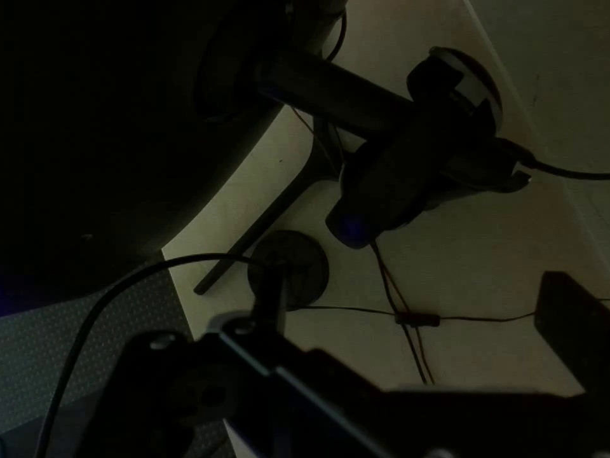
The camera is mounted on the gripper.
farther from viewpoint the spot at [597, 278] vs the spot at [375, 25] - The spot at [375, 25].
